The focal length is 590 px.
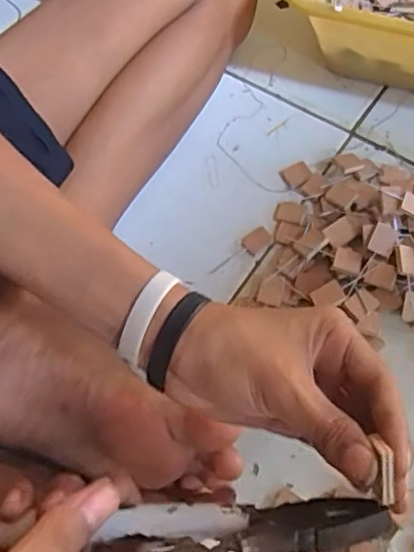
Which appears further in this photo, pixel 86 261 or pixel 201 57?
pixel 201 57

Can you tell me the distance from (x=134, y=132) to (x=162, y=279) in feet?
0.731

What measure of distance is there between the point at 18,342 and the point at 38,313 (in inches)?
0.89

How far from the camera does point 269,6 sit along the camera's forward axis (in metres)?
0.641

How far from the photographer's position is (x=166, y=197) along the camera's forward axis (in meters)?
0.558

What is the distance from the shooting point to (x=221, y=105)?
589mm

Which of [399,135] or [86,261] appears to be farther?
[399,135]

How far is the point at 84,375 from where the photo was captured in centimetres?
45.1

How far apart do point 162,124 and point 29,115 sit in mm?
117

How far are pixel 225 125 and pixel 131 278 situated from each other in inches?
10.82

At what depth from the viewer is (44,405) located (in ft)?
1.478

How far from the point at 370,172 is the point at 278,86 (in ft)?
0.469

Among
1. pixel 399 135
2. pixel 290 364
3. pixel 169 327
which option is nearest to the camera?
pixel 290 364

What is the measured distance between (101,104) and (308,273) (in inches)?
9.15

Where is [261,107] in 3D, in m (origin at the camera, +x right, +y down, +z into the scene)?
(0.054, -0.171, 0.585)

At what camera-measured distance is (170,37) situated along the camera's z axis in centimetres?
53.0

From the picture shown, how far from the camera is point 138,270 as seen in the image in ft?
1.186

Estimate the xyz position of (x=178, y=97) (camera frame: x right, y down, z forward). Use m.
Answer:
(-0.028, -0.171, 0.557)

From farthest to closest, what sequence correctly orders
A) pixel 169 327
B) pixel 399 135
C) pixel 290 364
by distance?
pixel 399 135
pixel 169 327
pixel 290 364

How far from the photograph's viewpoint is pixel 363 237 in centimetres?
48.9

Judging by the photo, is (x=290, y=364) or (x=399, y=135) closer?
(x=290, y=364)

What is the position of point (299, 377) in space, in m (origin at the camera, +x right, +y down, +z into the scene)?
(0.049, 0.050, 0.327)

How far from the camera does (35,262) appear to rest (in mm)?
364
